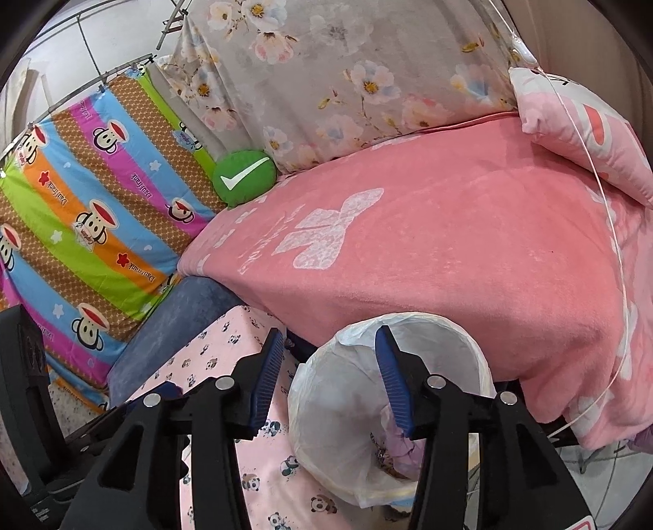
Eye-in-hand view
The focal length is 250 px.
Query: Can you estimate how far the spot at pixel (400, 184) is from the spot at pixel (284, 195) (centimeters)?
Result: 51.7
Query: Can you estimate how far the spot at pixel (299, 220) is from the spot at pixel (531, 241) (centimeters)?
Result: 55.5
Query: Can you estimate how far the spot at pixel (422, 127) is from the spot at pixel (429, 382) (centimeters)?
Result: 88.1
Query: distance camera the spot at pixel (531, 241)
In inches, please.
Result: 9.9
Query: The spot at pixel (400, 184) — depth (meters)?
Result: 0.535
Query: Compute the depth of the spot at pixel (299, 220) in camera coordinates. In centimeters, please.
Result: 67.3
